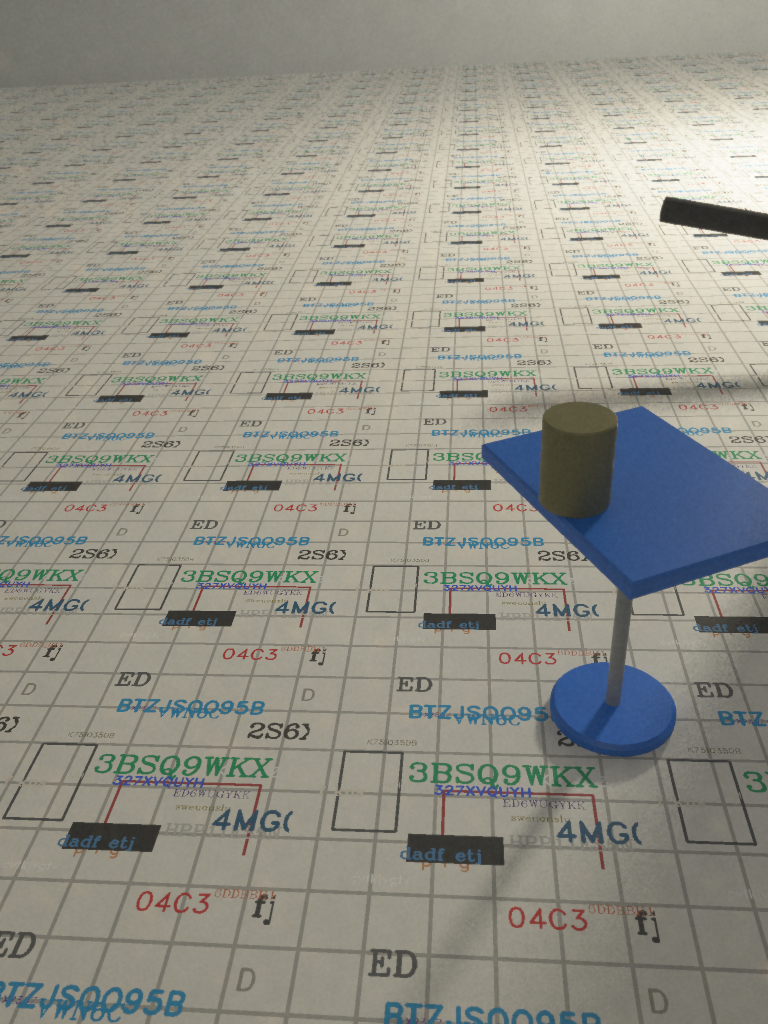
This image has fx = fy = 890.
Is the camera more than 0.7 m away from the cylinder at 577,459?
nope
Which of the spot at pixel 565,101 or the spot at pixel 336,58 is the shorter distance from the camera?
It looks like the spot at pixel 565,101 is nearer.
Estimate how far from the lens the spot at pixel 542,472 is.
0.35 m, roughly.
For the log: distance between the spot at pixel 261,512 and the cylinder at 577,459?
Somewhere around 0.32 m.
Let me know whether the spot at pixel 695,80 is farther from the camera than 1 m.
yep
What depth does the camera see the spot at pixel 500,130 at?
Maybe 1.79 m.
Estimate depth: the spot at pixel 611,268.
Somewhere near 1.02 m.
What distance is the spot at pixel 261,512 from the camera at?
0.62 m from the camera.
